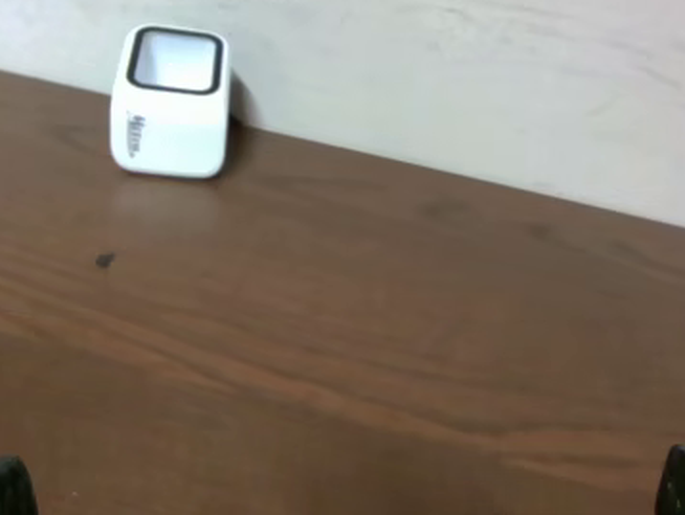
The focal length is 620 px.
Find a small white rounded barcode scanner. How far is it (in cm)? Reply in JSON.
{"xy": [173, 77], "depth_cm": 49.0}
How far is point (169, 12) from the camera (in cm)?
56.0
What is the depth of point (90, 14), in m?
0.58
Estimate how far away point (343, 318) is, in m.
0.38
